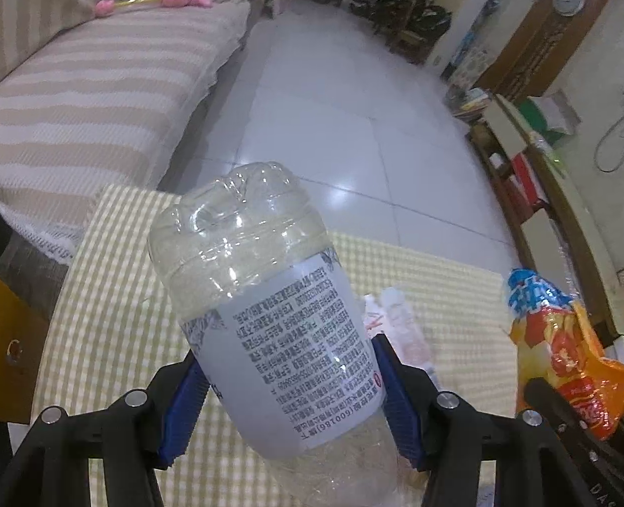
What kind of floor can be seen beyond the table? Shiny pale tiles
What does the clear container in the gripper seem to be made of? Clear plastic
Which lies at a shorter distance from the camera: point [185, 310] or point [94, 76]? point [185, 310]
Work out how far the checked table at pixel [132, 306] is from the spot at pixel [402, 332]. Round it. 26 cm
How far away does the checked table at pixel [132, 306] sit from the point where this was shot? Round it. 22 cm
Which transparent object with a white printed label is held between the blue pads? Bottle
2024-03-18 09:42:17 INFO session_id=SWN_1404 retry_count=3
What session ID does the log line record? SWN_1404
